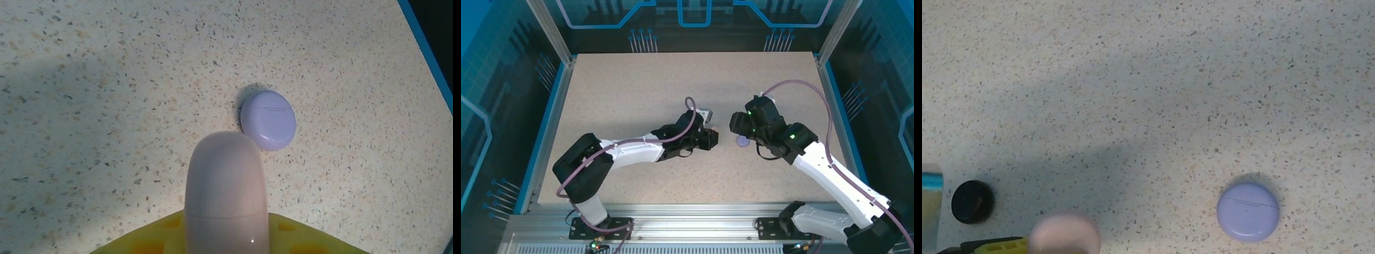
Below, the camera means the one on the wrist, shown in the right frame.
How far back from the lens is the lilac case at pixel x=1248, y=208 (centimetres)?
26.9 centimetres
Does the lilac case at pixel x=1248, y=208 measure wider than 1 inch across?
yes
